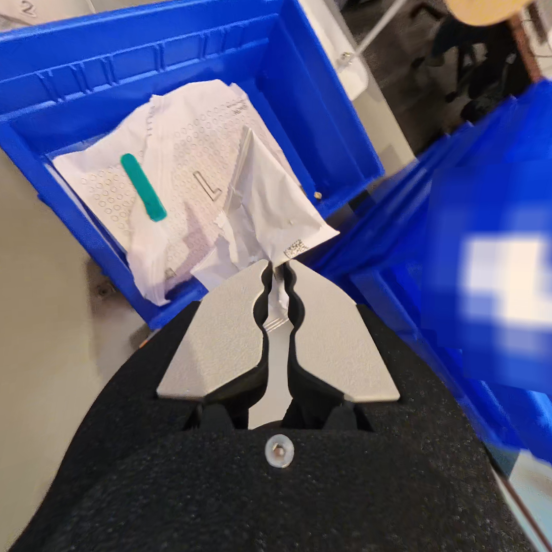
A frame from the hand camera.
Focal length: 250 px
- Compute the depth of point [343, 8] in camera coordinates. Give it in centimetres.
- About 149 cm
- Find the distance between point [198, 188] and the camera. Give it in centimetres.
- About 29 cm
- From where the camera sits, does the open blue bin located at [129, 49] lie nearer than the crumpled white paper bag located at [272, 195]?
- No
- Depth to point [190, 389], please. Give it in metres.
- About 0.06 m
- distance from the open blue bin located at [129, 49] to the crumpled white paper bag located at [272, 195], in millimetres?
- About 206 mm
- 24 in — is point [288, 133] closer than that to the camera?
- Yes
